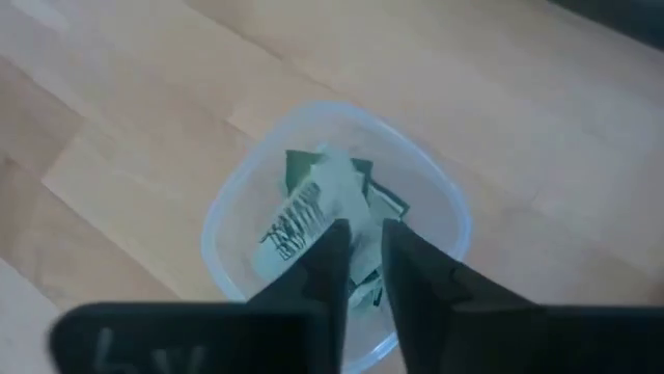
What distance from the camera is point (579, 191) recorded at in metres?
0.154

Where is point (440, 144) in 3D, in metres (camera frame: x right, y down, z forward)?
(0.054, -0.020, 0.166)

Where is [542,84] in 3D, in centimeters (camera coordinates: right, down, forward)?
(10.3, -5.0, 16.3)

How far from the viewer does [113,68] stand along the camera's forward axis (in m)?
0.202

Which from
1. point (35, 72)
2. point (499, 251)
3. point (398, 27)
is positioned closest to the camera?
point (499, 251)

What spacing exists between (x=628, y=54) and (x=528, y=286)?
120 mm

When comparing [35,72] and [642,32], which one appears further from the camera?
[35,72]

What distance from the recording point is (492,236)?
15.6 centimetres

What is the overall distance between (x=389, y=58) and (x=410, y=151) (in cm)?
5.0

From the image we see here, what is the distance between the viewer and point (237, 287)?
167 mm

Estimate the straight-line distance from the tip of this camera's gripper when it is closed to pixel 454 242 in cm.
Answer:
6.8

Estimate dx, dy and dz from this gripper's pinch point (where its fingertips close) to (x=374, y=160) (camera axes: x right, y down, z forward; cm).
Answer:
(1.1, -3.1, 6.1)

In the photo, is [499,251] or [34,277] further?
[34,277]

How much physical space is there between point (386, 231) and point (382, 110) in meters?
0.090

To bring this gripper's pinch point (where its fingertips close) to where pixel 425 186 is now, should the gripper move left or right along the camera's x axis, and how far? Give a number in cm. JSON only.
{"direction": "right", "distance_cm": 3.6}

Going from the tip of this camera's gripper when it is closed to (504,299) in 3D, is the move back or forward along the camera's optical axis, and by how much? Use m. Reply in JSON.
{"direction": "back", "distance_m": 0.049}

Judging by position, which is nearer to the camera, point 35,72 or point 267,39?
point 267,39

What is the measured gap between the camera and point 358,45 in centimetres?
17.8

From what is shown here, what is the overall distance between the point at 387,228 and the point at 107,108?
0.616ft

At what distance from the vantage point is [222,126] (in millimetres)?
184

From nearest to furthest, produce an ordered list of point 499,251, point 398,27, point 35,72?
point 499,251
point 398,27
point 35,72

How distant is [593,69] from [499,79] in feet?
0.137

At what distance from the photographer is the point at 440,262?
0.076 meters

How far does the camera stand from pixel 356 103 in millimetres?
174

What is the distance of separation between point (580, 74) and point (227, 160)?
0.181 m

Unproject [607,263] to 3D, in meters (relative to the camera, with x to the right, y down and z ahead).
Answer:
(0.122, 0.034, 0.147)

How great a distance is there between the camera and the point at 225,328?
0.034 meters
